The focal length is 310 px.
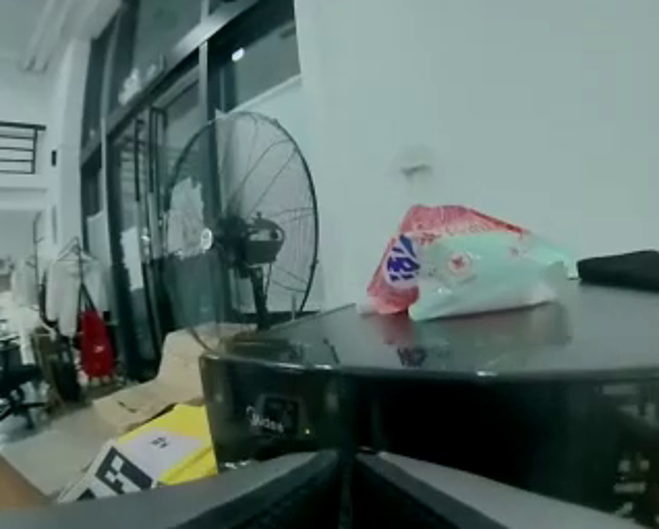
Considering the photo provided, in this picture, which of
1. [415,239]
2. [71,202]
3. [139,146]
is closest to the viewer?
[415,239]

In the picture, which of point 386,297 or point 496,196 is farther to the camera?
point 496,196

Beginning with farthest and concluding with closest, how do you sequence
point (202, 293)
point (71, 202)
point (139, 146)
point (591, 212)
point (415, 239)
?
point (71, 202) > point (139, 146) > point (202, 293) > point (591, 212) > point (415, 239)

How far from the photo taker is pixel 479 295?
27.9cm

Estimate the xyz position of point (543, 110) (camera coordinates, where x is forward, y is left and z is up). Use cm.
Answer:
(74.1, -59.5, 44.9)

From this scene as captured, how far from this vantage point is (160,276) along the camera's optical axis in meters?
2.375

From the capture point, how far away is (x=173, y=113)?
229.4cm

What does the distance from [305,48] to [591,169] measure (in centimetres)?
108.9

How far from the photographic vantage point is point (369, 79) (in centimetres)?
101.7

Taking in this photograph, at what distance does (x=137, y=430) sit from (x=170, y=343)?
2.795ft

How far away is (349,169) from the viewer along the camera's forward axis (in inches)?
42.37

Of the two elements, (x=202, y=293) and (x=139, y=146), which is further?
(x=139, y=146)

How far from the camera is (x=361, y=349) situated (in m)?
0.224

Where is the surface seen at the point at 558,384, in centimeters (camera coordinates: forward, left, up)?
(11.8, -10.6, -5.4)

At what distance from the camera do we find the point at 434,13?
34.71 inches

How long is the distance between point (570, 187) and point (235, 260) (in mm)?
1012

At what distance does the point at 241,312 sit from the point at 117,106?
9.044 feet

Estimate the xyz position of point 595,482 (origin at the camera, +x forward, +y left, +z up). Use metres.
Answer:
(0.100, -0.128, -0.103)

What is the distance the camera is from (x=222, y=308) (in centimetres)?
189.8

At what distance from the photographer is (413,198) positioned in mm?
962

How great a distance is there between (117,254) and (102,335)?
0.817 metres

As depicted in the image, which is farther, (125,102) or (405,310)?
(125,102)

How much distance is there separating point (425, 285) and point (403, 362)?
0.149 meters
